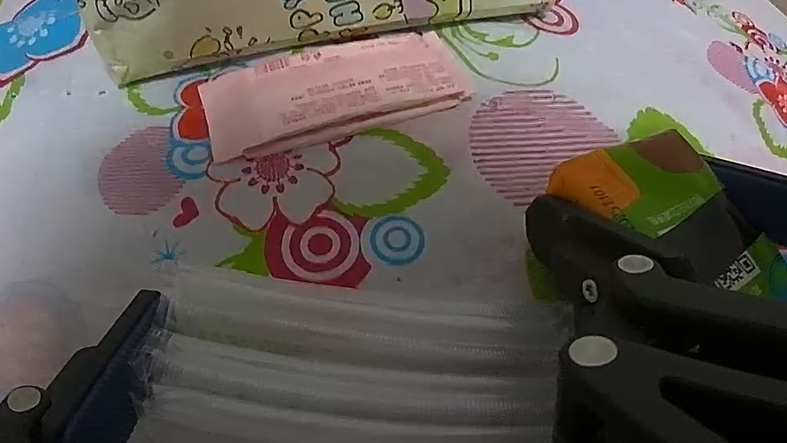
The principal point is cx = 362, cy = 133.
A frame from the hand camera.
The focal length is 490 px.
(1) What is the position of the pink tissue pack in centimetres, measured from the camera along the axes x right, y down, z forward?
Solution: (-1.6, -2.1, 16.2)
